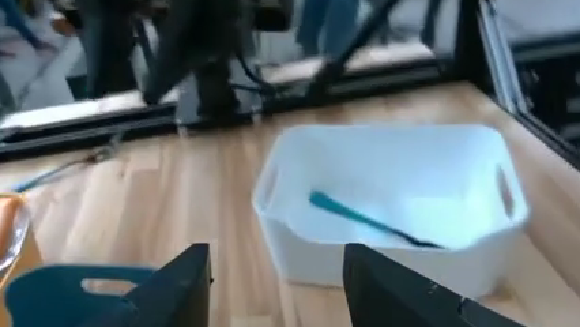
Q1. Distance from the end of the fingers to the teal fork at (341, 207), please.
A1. My estimate: 346 mm.

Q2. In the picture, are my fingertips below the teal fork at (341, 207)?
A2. Yes.

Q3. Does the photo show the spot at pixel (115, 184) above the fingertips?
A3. Yes.

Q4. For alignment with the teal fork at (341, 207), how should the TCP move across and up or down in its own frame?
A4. It's 88 mm to the right and 115 mm down in the gripper's frame.

